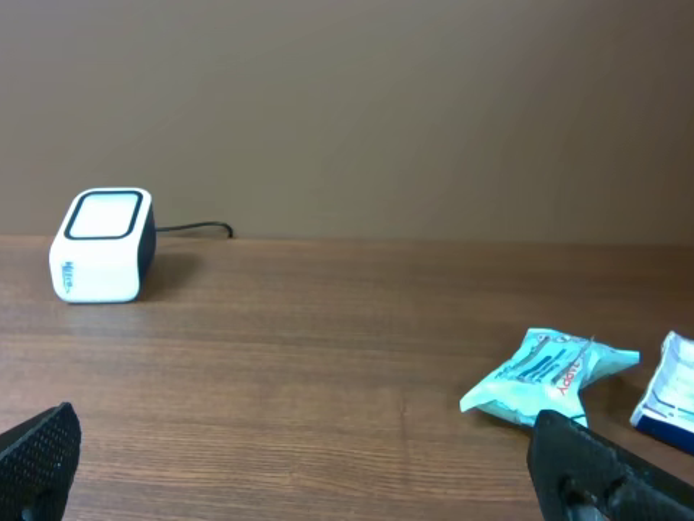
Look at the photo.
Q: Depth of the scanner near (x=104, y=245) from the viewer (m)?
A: About 0.455 m
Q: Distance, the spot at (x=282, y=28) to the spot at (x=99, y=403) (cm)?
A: About 42.4 cm
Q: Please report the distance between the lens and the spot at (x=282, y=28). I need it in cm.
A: About 51.6 cm
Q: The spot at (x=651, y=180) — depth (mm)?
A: About 619 mm
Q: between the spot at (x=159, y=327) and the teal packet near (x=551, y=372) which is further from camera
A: The spot at (x=159, y=327)
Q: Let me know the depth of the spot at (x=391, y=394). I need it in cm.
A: About 37.5 cm
